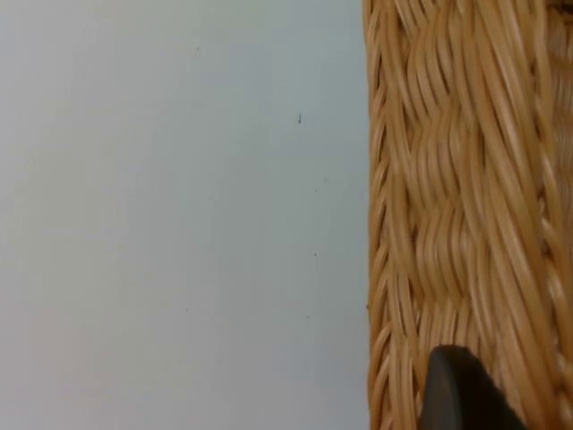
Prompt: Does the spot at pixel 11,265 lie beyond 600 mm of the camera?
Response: no

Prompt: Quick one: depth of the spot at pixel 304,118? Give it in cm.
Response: ~33 cm

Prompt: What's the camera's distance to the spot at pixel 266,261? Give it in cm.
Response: ~30 cm

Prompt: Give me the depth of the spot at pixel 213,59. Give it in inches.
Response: ~12 in

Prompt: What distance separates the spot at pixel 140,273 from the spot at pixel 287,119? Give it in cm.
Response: ~13 cm

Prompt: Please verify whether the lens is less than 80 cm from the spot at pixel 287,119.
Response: yes

